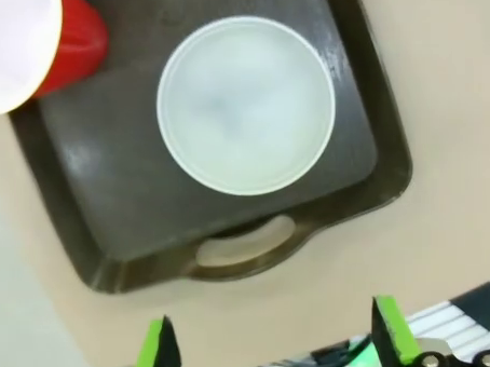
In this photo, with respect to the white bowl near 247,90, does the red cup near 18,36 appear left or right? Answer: Left.
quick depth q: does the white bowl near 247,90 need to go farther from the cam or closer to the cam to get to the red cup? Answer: Closer.
